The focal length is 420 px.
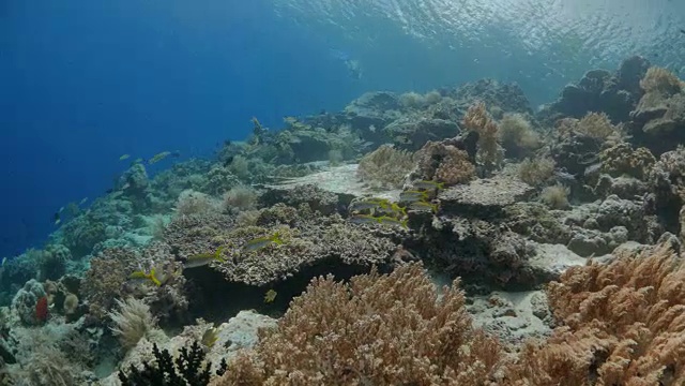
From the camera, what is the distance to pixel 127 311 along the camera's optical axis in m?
6.59

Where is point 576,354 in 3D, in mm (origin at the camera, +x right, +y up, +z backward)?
(1679, -1156, -3049)

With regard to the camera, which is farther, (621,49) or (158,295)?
(621,49)

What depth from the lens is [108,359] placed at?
712 cm

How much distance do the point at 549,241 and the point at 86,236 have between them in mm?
18513

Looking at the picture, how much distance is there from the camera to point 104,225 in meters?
19.1

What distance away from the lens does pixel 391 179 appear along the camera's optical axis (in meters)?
10.8

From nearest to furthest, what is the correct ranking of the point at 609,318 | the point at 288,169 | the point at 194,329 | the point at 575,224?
1. the point at 609,318
2. the point at 194,329
3. the point at 575,224
4. the point at 288,169

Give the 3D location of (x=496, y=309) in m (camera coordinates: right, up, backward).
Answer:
(1.94, -1.47, -5.37)

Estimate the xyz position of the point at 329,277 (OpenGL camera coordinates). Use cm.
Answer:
(-15, -95, -479)

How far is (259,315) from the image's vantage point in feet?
19.0

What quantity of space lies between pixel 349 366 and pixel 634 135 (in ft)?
42.0

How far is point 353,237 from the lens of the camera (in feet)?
22.9

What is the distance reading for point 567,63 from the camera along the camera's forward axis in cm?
4822

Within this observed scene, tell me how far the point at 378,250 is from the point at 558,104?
63.8 feet

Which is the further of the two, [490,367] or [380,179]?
[380,179]

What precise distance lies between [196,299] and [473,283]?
4303 mm

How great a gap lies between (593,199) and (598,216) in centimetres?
258

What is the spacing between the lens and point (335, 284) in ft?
16.1

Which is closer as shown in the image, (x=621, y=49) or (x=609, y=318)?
(x=609, y=318)

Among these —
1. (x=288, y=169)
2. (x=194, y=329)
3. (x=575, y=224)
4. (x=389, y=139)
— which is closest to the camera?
(x=194, y=329)

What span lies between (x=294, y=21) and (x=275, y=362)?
7657cm

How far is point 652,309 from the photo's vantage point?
3.65 m
